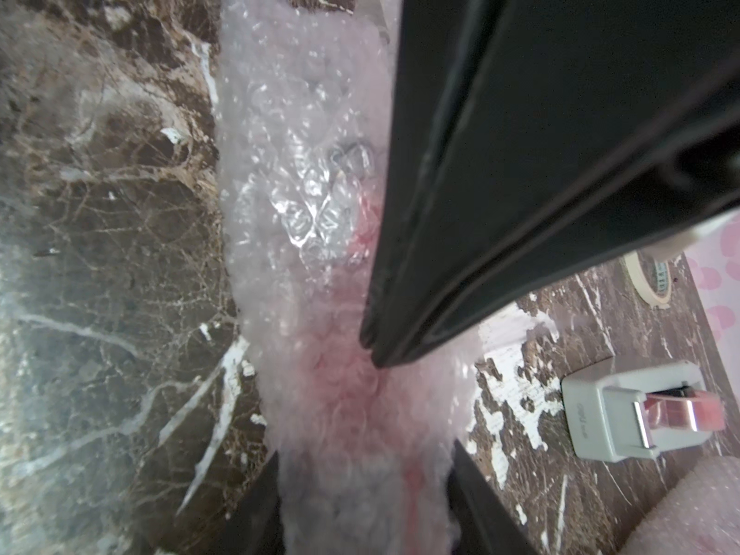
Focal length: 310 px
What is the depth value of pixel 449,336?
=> 7 cm
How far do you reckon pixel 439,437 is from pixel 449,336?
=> 4 cm
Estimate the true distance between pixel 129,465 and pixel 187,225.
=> 8 cm
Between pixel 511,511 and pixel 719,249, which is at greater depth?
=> pixel 719,249
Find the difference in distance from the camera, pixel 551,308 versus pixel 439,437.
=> 15 cm
